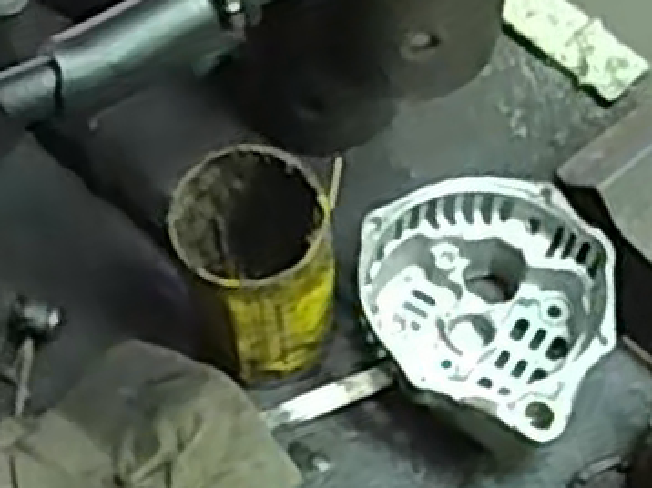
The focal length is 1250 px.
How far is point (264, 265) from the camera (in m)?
0.593
